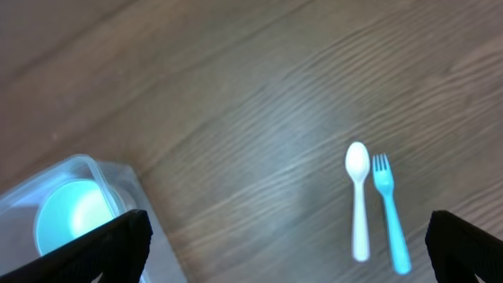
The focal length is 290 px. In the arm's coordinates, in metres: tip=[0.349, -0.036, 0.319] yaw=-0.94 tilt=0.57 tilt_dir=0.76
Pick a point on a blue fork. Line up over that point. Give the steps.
Blue fork: at (381, 166)
Spot straight below the gripper: (303, 176)
Gap right in the picture ≈ 0.108 m
Gap up in the picture ≈ 0.015 m
Picture right, in the arm's axes = (cos(yaw), sin(yaw)) = (cos(-0.94), sin(-0.94)) = (0.590, -0.808)
Picture up, in the arm's axes = (-sin(yaw), cos(yaw)) = (0.808, 0.590)
Move = gap right × picture right + gap up × picture up = 0.108 × (0.590, -0.808) + 0.015 × (0.808, 0.590) = (0.076, -0.078) m
Goal = tip + move = (0.349, -0.036) + (0.076, -0.078) = (0.425, -0.114) m
Length of the move = √(0.076² + (-0.078)²) = 0.109 m
Already lined up (within 0.02 m)? 0.109 ≥ 0.02, so no
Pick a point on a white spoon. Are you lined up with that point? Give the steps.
White spoon: at (357, 162)
Spot straight below the gripper: (303, 176)
Gap right in the picture ≈ 0.074 m
Gap up in the picture ≈ 0.022 m
Picture right, in the arm's axes = (cos(yaw), sin(yaw)) = (cos(-0.94), sin(-0.94)) = (0.590, -0.808)
Picture up, in the arm's axes = (-sin(yaw), cos(yaw)) = (0.808, 0.590)
Move = gap right × picture right + gap up × picture up = 0.074 × (0.590, -0.808) + 0.022 × (0.808, 0.590) = (0.061, -0.047) m
Goal = tip + move = (0.349, -0.036) + (0.061, -0.047) = (0.410, -0.083) m
Length of the move = √(0.061² + (-0.047)²) = 0.077 m
Lined up (within 0.02 m)? 0.077 ≥ 0.02, so no
